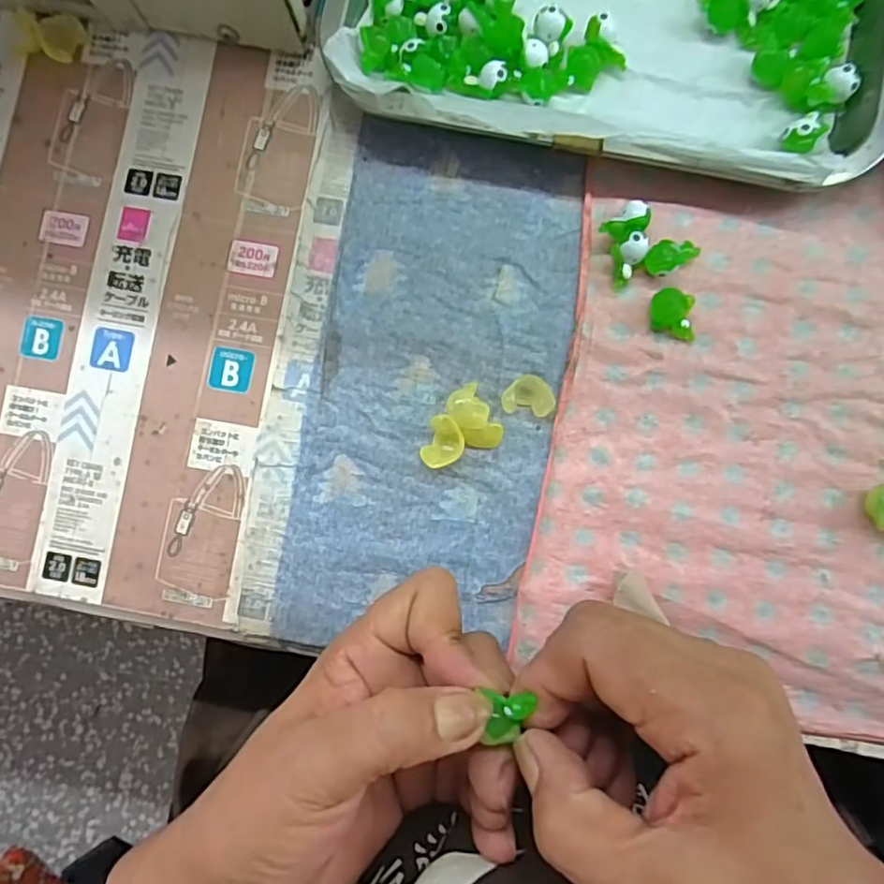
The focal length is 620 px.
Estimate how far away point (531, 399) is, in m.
0.279
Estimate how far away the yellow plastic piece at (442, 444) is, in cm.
28.4
